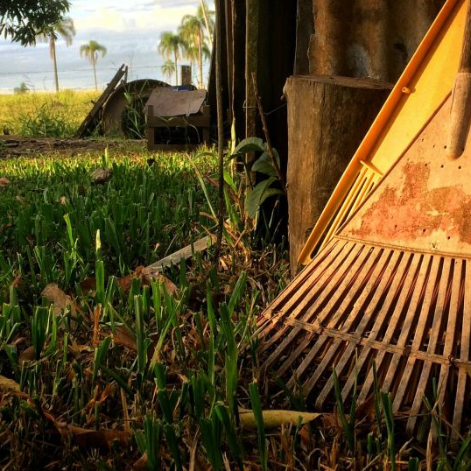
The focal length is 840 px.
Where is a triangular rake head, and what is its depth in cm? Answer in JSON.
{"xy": [434, 286], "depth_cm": 117.2}
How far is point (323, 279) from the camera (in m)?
1.270
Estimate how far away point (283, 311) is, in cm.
125.1
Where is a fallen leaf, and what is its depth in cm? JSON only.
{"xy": [275, 418], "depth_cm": 103.4}
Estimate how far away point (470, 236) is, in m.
1.179
